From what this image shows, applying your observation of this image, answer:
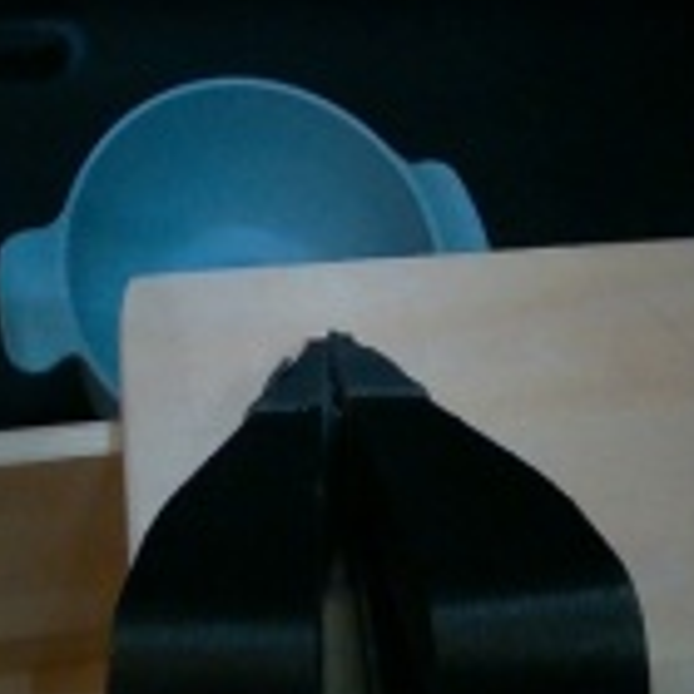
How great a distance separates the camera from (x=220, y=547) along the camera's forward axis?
0.271 feet

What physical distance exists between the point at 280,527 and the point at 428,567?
1.7 cm

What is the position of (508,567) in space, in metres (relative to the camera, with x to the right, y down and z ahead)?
(0.016, 0.016, 0.080)

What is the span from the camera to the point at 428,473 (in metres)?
0.097

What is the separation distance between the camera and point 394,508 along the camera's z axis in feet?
0.301

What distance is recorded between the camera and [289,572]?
0.079 m

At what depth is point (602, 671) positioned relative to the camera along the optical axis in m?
0.074

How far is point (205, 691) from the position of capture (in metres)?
0.071

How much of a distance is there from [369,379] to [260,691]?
0.058 meters

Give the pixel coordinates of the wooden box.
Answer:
(622,408)

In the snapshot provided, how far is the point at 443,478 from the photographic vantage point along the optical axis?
0.095 metres

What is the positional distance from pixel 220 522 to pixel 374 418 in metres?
0.031

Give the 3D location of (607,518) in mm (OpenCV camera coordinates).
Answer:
(51, 25, 158)

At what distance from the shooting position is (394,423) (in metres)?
0.109
